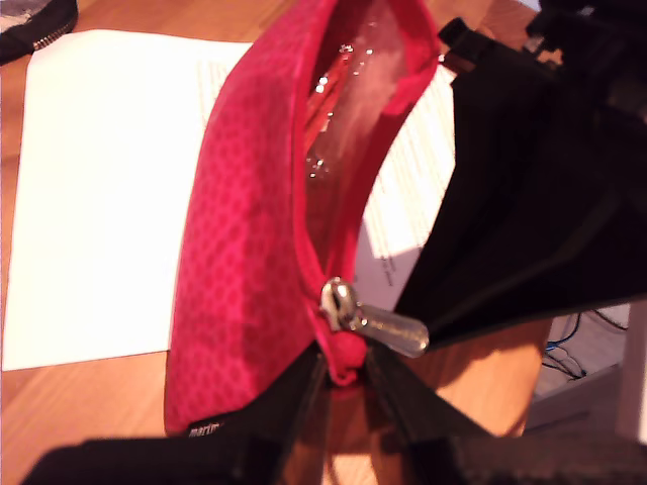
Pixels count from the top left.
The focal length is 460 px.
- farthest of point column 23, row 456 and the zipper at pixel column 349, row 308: point column 23, row 456
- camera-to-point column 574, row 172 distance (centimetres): 11.2
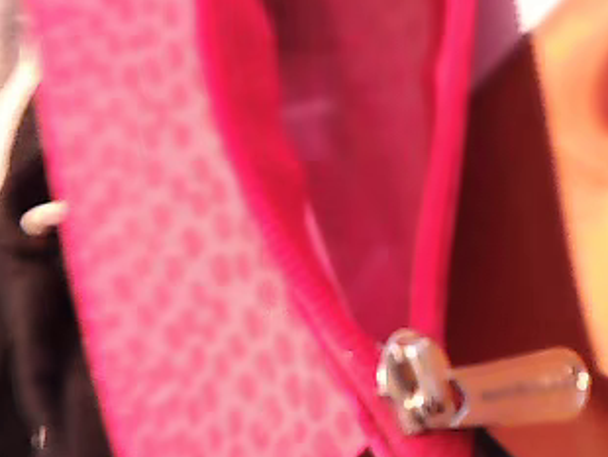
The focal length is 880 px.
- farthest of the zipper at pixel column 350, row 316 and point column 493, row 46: point column 493, row 46
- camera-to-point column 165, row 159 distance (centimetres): 17.7
